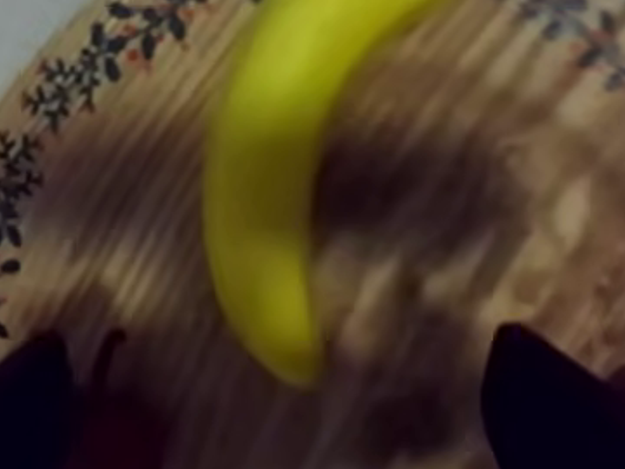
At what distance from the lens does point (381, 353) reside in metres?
0.228

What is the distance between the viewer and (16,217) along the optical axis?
0.703 feet

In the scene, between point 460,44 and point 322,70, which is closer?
point 322,70

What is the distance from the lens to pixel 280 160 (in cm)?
18.6

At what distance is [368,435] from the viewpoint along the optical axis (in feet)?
0.756

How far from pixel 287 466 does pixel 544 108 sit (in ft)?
0.506

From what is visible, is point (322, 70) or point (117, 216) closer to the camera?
point (322, 70)

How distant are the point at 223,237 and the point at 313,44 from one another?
0.060 metres

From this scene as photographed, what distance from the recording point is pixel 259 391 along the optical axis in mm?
229

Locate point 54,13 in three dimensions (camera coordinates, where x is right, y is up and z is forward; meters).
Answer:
(-0.091, 0.079, 0.217)

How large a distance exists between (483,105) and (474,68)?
0.013 meters

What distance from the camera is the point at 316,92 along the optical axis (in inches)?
7.29

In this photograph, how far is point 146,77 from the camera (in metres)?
0.212

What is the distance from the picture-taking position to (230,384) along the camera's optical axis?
0.229 metres

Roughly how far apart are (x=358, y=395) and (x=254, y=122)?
0.339ft

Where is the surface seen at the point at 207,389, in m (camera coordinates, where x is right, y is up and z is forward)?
(-0.036, -0.054, 0.229)

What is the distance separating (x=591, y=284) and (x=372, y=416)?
90mm

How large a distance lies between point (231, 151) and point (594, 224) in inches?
5.03

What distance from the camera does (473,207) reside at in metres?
0.222

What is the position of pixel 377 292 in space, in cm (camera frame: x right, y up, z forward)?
(2.2, -2.0, 22.6)
